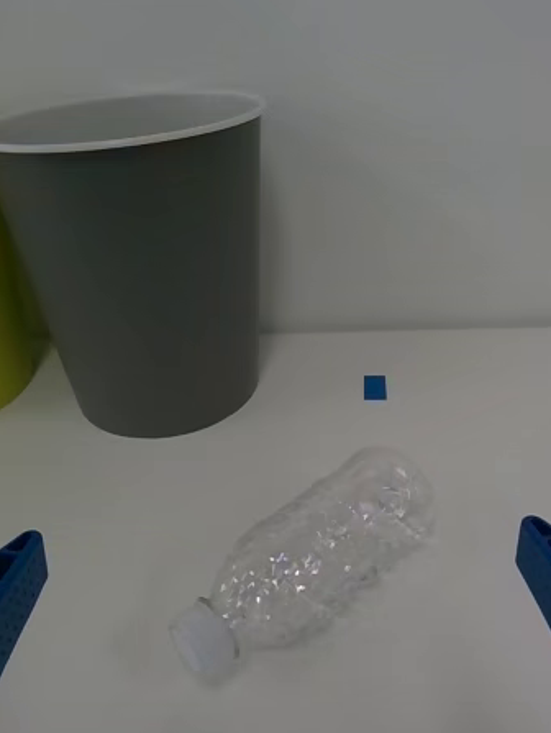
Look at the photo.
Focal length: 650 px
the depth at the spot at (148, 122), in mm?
537mm.
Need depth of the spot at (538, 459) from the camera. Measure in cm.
45cm.
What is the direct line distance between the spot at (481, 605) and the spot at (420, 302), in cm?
33cm.
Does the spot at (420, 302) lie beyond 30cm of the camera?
Yes.
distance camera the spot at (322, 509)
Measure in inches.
14in.
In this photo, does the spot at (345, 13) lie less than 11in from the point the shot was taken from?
No.
